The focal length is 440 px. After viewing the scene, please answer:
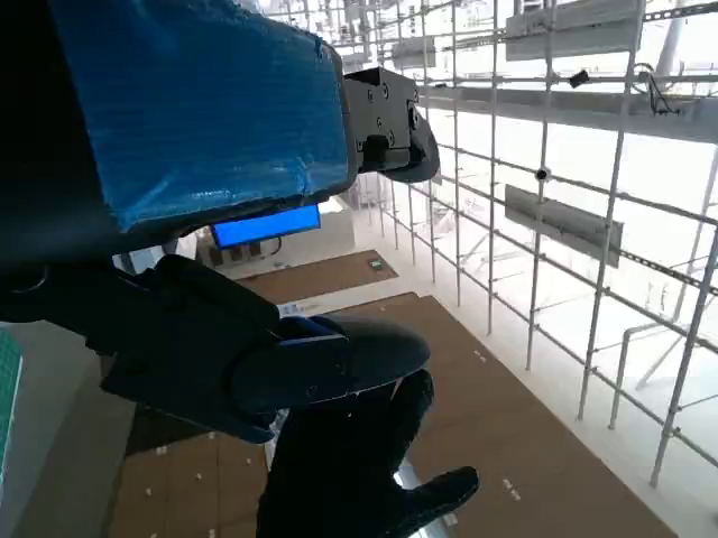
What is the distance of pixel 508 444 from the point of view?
2349mm

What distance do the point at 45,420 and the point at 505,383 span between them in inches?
95.93

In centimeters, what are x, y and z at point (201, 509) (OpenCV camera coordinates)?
(-73.9, 112.5, 206.3)

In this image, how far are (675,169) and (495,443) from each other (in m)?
1.661

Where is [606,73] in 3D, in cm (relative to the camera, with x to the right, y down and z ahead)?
(129.7, -103.6, 227.1)

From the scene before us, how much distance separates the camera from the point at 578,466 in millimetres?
2204

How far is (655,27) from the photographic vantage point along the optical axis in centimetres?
198.6

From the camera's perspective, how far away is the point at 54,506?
173.2 cm

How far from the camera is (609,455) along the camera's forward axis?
2.274 meters

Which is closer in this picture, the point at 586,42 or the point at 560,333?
the point at 586,42

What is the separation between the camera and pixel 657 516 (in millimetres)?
1966

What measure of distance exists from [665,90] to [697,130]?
251mm

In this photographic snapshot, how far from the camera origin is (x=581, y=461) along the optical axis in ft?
7.318

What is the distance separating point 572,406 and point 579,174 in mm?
1403

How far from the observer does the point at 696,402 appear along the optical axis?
2279 millimetres

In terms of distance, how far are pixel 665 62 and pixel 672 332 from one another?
1.357 metres

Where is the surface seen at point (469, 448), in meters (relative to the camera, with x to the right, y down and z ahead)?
(0.595, 0.943, 2.331)

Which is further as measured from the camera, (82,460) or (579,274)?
(579,274)

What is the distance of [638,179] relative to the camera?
2.324 m

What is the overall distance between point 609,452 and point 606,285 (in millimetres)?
957
